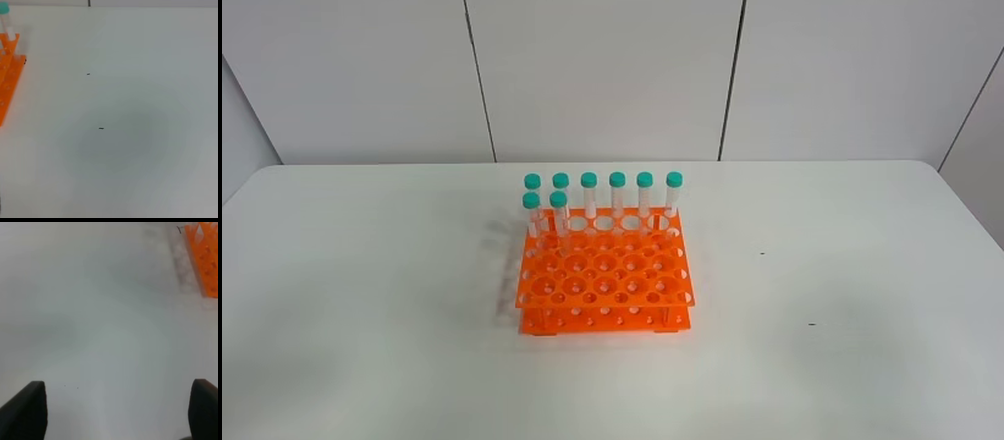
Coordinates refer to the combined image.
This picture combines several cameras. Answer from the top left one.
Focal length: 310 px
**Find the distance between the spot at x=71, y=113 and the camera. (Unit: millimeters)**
approximately 491mm

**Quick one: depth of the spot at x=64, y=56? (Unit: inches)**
approximately 23.2in

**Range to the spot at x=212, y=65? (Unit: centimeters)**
approximately 55.6cm

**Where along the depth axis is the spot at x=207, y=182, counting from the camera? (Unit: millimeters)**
approximately 404mm

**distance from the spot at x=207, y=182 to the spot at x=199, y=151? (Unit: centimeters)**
approximately 4.8cm

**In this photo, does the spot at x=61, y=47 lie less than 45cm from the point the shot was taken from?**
no

